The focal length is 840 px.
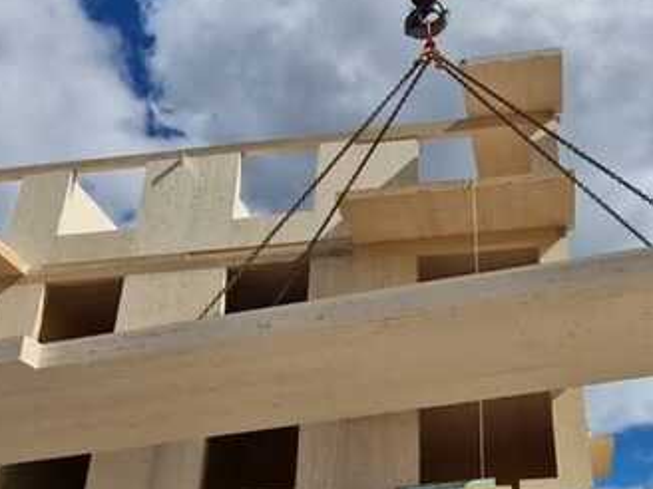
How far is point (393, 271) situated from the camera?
14.4 metres

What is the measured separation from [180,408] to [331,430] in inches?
213

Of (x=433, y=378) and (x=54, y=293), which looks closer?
(x=433, y=378)

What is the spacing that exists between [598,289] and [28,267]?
42.1 ft

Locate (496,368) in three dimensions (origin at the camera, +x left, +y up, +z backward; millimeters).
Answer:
(-1529, -1117, -7411)

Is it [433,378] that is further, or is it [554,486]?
[554,486]

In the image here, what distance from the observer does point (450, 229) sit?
14.1 m

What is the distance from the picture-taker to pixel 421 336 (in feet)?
22.0

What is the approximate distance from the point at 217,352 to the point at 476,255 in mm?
7658

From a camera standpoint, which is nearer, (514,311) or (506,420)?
(514,311)

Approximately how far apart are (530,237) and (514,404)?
2896 millimetres

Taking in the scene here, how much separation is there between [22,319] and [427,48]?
9.65m

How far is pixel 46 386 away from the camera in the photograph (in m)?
7.44

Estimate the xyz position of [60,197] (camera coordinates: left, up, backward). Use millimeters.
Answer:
(5011, 854, -17135)

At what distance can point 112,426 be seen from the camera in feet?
27.5

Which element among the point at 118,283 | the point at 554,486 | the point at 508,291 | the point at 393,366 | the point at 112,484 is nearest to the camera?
the point at 508,291

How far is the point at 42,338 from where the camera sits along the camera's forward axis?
54.8 feet

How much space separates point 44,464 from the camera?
16.4m

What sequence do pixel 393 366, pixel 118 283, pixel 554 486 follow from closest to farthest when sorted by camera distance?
pixel 393 366
pixel 554 486
pixel 118 283

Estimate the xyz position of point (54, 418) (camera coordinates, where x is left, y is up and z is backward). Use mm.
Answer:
(2490, -1630, -8141)

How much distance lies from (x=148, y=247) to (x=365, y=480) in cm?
618

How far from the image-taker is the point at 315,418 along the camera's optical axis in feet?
27.9

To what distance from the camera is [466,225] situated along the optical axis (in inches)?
550
